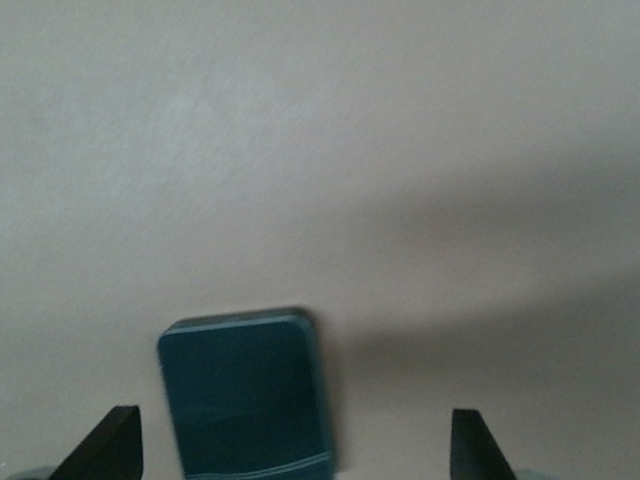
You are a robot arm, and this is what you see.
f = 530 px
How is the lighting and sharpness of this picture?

The picture is dim and slightly blurry, with soft shadows on the right.

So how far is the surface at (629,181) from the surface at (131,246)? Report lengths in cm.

23

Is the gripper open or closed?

The gripper is open, with its two fingers wide apart.

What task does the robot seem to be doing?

Reaching for a dark, rounded rectangular object

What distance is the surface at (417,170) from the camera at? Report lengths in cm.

23

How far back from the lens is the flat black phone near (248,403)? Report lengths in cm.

24

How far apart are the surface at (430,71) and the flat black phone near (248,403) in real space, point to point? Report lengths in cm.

17

